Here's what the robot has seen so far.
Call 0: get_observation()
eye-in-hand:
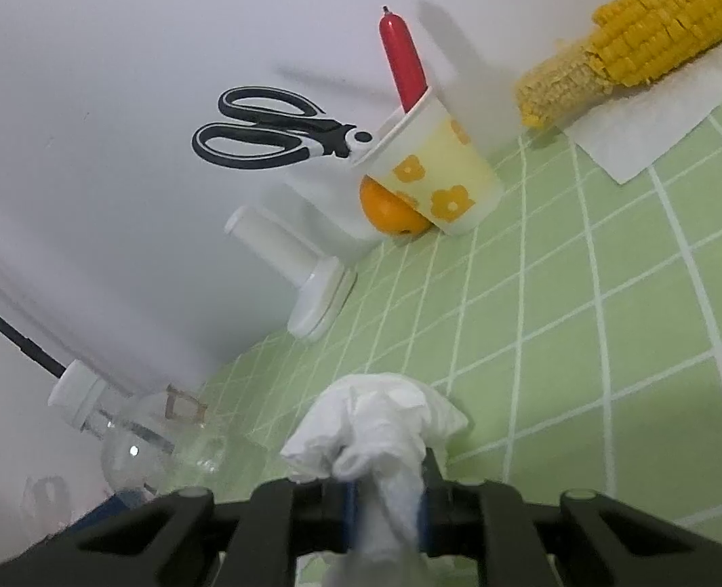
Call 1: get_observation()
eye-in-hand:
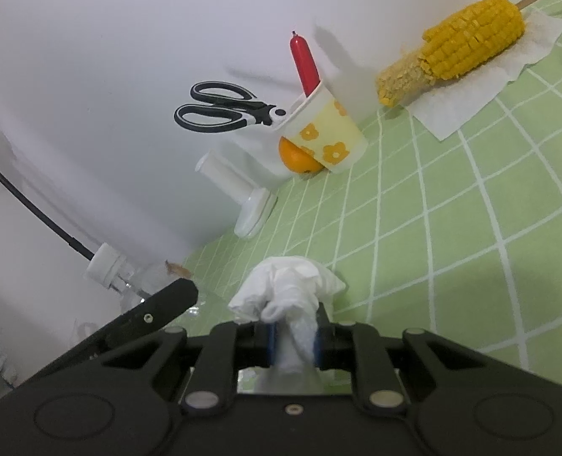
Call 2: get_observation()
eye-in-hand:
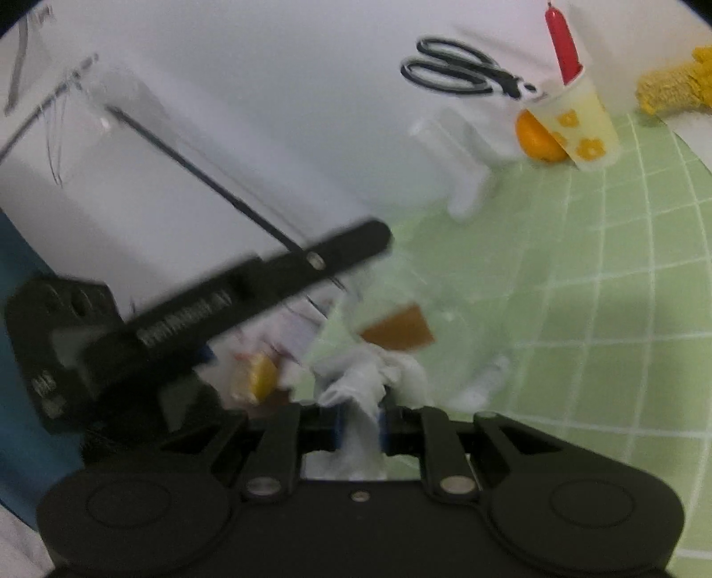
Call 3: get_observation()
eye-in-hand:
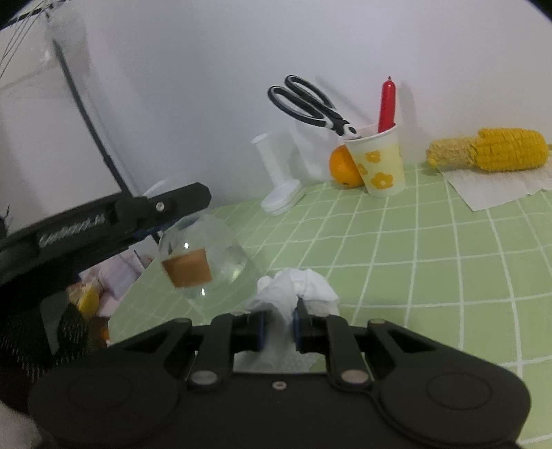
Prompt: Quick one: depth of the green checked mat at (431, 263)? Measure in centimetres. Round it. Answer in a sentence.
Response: It's roughly 18 cm from the lens.

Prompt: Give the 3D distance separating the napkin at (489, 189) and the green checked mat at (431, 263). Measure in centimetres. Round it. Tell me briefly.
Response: approx 13 cm

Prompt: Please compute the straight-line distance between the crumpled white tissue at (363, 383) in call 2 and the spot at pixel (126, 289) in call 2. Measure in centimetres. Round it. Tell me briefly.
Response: Around 91 cm, point to point.

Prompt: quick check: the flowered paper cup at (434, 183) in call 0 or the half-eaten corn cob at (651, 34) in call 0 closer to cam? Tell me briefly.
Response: The half-eaten corn cob, it seems.

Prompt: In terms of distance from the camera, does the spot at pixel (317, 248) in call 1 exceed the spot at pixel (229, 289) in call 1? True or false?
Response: false

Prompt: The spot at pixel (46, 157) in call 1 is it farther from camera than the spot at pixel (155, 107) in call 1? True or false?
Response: true

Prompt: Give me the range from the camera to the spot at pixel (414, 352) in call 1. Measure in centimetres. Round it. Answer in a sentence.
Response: The camera is 7 cm from the spot at pixel (414, 352) in call 1.

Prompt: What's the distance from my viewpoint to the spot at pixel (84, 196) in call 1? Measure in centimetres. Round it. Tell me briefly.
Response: About 64 cm from the camera.

